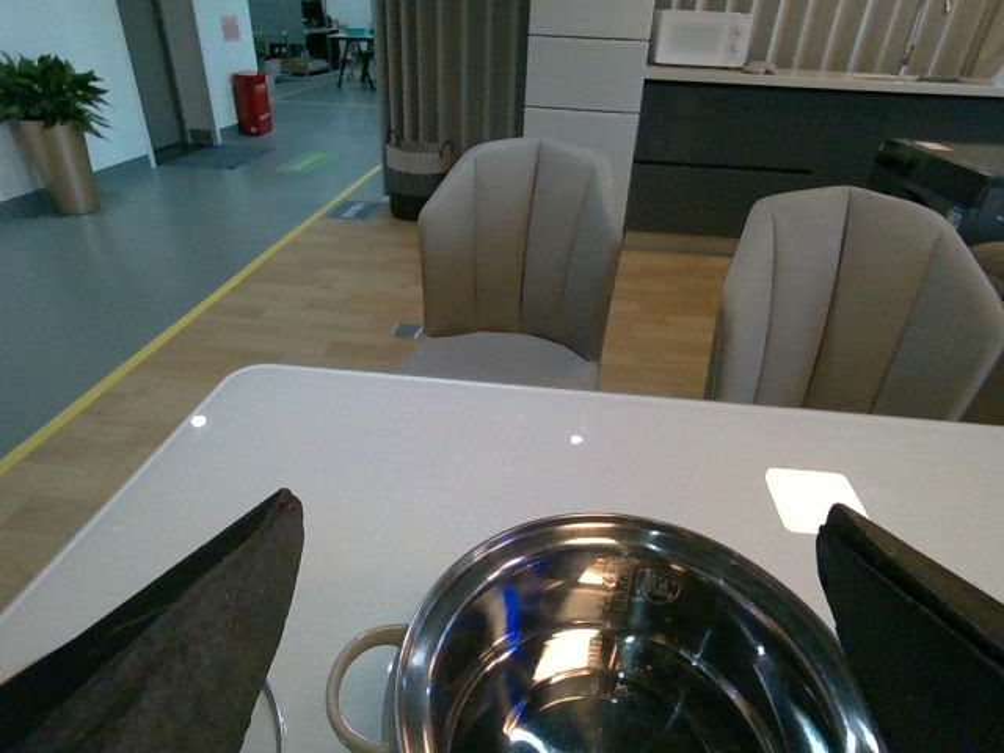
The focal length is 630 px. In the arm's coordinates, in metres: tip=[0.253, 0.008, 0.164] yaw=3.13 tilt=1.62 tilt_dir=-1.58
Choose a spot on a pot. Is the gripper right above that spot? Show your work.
Pot: pixel (628, 535)
Spot straight below the gripper: below the image
Offset right in the image ~ 0.080 m
Offset up in the image ~ 0.232 m
Image right, in the arm's axes = (cos(yaw), sin(yaw)) = (cos(3.13), sin(3.13)) = (-1.000, 0.012)
Image up, in the arm's axes = (-sin(yaw), cos(yaw)) = (-0.012, -1.000)
Move = offset right * image right + offset up * image up = 0.080 * (-1.000, 0.012) + 0.232 * (-0.012, -1.000) = (-0.083, -0.231) m
New position = tip + move = (0.253, 0.008) + (-0.083, -0.231) = (0.170, -0.223) m
Length of the move = sqrt((-0.083)**2 + (-0.231)**2) = 0.245 m
Lined up (within 0.02 m)? 0.245 >= 0.02, so no
